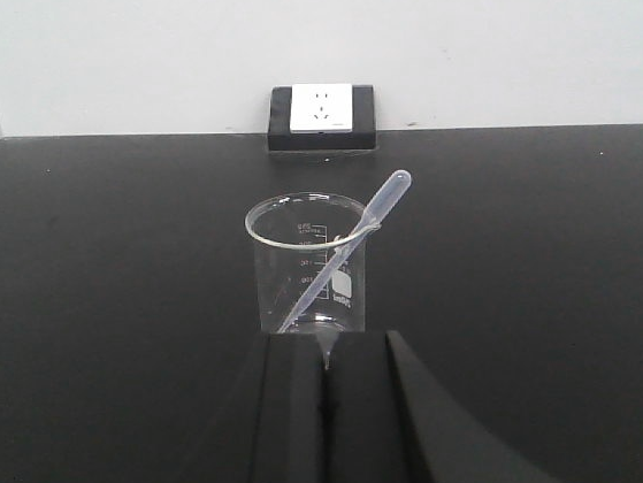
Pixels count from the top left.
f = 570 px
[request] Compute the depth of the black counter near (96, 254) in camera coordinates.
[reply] about 20.9 in
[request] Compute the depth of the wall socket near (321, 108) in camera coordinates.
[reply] about 30.8 in
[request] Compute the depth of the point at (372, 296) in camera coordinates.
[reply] about 17.4 in
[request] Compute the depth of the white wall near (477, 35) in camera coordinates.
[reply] about 30.7 in
